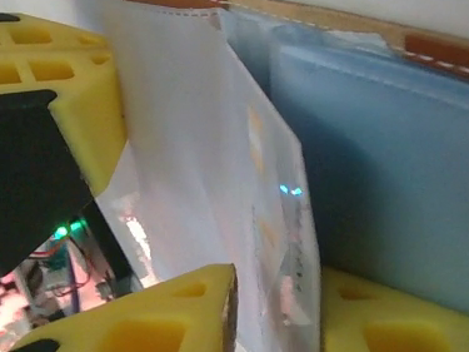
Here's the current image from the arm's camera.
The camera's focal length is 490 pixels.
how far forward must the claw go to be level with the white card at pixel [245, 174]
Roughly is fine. 0.02 m forward.
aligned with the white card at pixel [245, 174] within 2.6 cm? yes
